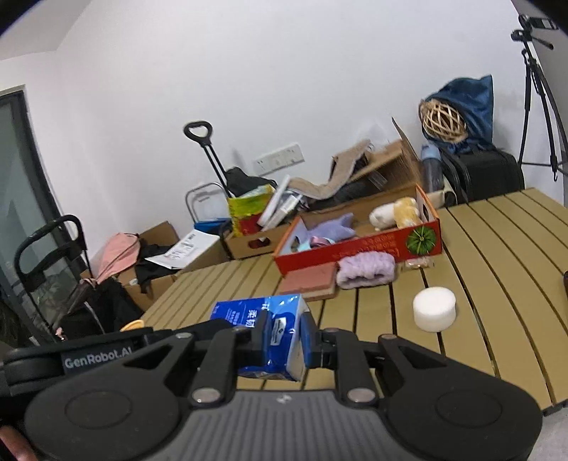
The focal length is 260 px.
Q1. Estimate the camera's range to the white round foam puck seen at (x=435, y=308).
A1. Roughly 11.4 in.

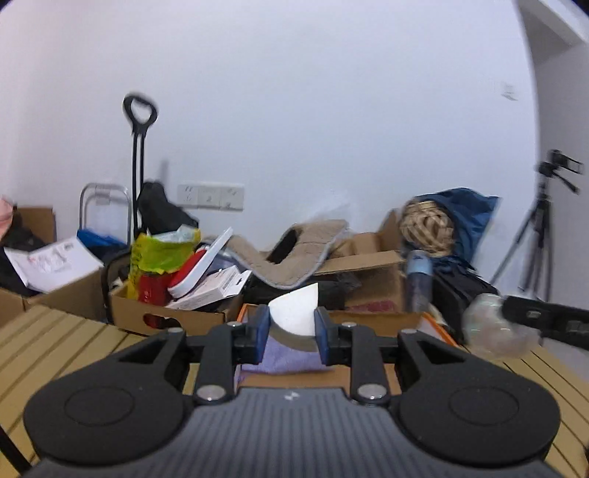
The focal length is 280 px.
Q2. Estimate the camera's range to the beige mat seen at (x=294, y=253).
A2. Roughly 24.9 in.

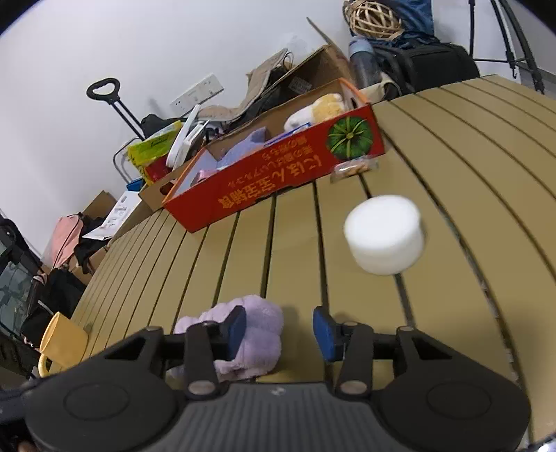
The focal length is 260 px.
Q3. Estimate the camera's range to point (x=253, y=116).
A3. Roughly 20.9 in.

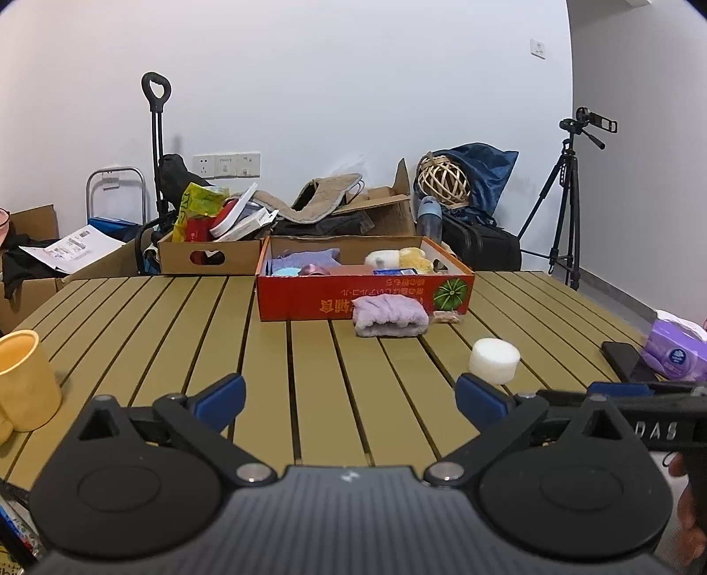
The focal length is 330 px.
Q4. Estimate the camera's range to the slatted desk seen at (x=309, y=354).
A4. Roughly 15.7 in.

